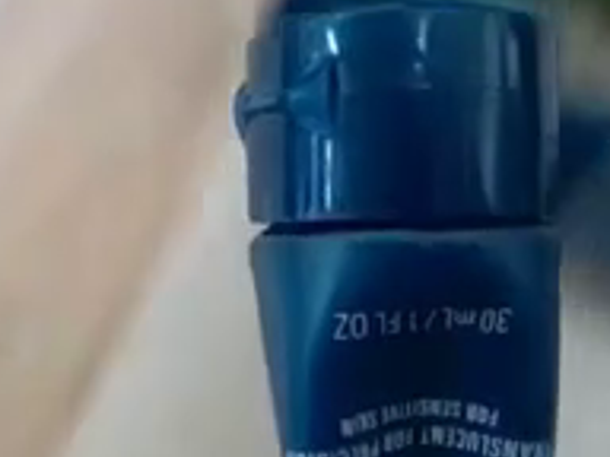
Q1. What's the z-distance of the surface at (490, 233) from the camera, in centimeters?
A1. 9 cm

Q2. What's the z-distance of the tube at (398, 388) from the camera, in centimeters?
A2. 8 cm

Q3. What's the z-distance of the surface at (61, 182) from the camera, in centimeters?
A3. 16 cm

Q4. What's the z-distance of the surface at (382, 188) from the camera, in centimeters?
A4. 9 cm

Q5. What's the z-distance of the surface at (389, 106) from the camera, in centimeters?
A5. 9 cm

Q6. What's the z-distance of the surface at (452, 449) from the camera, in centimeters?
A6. 8 cm

